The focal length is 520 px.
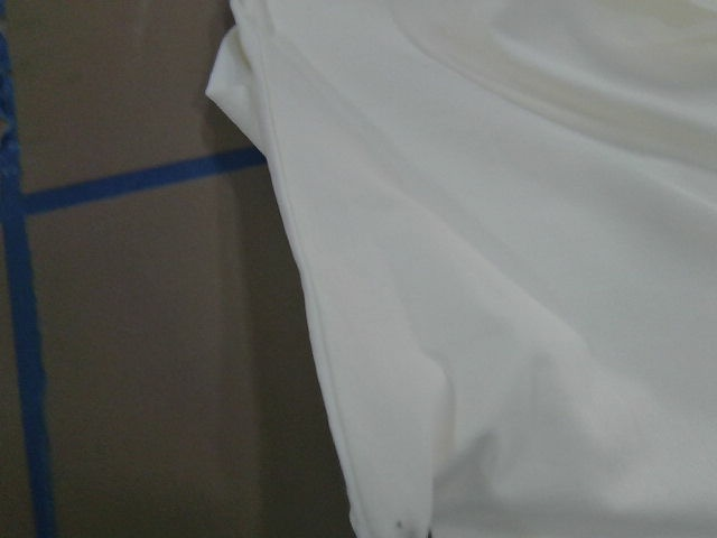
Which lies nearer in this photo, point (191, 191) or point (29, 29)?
point (191, 191)

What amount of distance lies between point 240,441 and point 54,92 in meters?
0.184

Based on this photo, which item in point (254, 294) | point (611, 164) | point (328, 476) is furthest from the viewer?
point (611, 164)

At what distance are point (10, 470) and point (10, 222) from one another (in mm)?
100

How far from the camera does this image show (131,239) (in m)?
0.221

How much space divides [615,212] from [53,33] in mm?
282

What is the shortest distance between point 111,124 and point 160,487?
0.160 m

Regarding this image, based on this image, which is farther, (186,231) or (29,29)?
(29,29)

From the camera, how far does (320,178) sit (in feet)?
0.751

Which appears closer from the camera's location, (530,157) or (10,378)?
(10,378)

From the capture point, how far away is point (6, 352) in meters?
0.201

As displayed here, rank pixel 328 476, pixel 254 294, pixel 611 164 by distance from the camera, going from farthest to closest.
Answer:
pixel 611 164, pixel 254 294, pixel 328 476

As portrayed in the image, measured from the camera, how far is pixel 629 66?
0.258 m

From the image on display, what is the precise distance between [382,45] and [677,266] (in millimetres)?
170

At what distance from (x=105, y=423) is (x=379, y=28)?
216 mm

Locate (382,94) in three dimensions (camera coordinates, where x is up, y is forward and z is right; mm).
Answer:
(84, 246, 11)

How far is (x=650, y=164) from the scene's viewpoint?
9.45 inches

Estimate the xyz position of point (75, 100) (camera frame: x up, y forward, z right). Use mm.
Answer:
(80, 243, -132)

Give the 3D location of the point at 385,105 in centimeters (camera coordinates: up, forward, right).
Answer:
(7.8, 24.4, 1.3)

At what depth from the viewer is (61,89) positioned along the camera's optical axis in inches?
9.62

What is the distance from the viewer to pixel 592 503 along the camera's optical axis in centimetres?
18.9

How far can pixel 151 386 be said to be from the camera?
20.1 cm

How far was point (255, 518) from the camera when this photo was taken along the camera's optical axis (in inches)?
7.35
